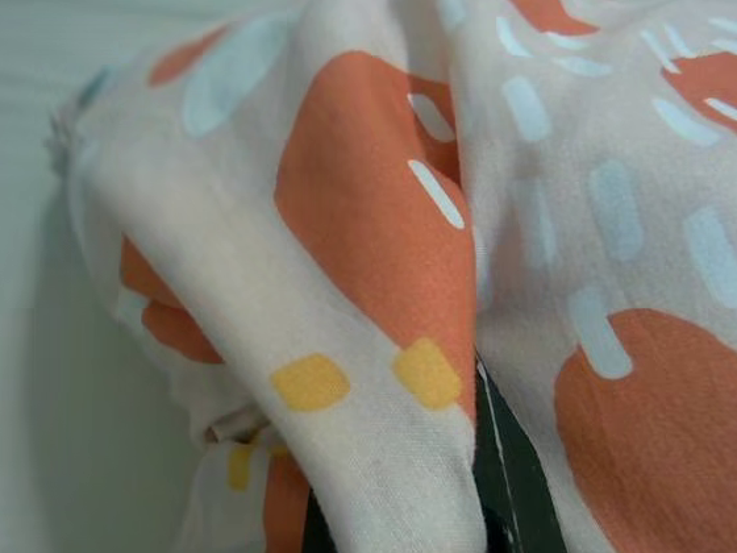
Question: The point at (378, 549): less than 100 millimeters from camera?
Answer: Yes

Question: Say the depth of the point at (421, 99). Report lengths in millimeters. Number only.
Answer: 112

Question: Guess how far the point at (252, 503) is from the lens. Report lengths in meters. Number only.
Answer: 0.095

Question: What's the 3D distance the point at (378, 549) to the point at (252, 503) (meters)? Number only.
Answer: 0.043

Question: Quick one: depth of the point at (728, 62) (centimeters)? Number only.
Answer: 12.0

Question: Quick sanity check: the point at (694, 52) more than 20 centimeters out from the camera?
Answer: No

